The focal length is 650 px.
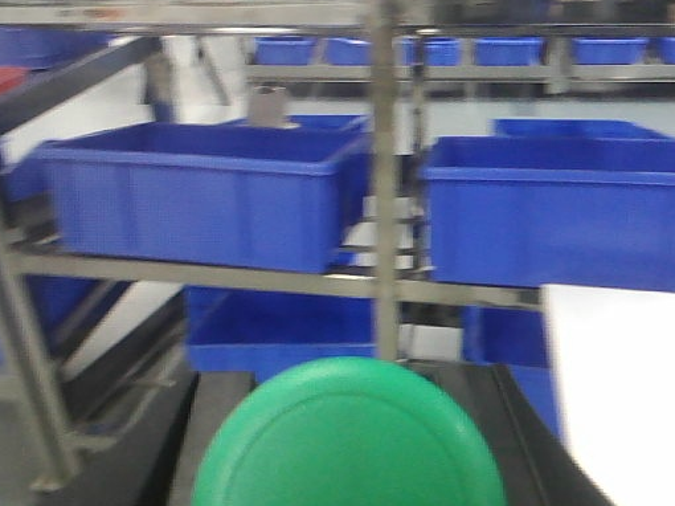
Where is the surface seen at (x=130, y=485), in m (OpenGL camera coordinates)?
(-0.026, -0.029, -0.083)

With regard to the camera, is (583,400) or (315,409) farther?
(583,400)

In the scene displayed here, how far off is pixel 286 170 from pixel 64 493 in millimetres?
844

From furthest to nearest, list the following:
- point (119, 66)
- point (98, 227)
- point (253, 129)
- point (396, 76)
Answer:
point (119, 66)
point (253, 129)
point (98, 227)
point (396, 76)

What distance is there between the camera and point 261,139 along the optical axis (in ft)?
4.121

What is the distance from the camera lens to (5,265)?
1.106 metres

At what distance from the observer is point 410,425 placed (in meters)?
0.085

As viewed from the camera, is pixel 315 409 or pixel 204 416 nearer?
pixel 315 409

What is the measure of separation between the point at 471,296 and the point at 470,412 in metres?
0.862

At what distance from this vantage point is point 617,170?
3.795 feet

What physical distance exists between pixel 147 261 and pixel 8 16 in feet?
1.308

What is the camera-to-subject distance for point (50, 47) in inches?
53.78

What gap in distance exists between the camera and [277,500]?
80 millimetres

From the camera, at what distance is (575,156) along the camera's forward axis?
1168mm

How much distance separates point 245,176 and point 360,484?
87.6cm

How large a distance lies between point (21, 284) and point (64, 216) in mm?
175

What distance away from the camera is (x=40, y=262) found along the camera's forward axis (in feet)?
3.590

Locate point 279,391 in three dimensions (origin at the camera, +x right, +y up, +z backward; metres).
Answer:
(-0.008, -0.018, -0.087)

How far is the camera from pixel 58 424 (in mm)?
1288

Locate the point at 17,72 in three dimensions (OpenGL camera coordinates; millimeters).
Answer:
(-623, 353, -1288)

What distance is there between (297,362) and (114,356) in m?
0.514

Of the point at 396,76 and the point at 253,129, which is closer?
the point at 396,76

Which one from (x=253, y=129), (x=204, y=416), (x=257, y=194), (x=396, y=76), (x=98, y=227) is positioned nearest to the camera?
(x=204, y=416)
